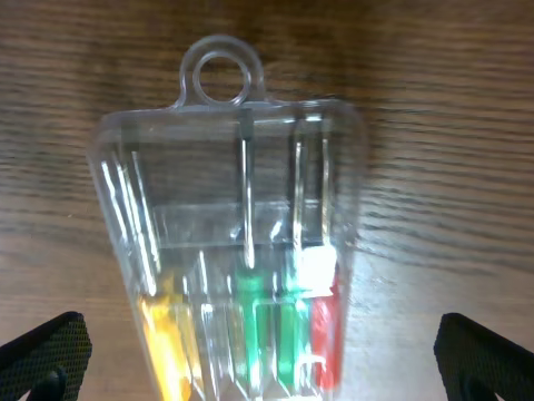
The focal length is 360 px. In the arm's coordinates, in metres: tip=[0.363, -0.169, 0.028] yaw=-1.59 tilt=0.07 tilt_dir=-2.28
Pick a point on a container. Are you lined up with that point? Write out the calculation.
Container: at (227, 177)
Where the gripper would land: (255, 255)
Error right in the picture ≈ -0.009 m
Error up in the picture ≈ 0.028 m
Picture right, in the arm's axes = (cos(yaw), sin(yaw)) = (cos(-1.59), sin(-1.59)) = (-0.019, -1.000)
Picture up, in the arm's axes = (-sin(yaw), cos(yaw)) = (1.000, -0.019)
Move = error right × picture right + error up × picture up = -0.009 × (-0.019, -1.000) + 0.028 × (1.000, -0.019) = (0.028, 0.008) m
New position = tip + move = (0.363, -0.169) + (0.028, 0.008) = (0.391, -0.161) m
Length of the move = √(0.028² + 0.008²) = 0.029 m
Lined up (within 0.02 m)? 0.029 ≥ 0.02, so no
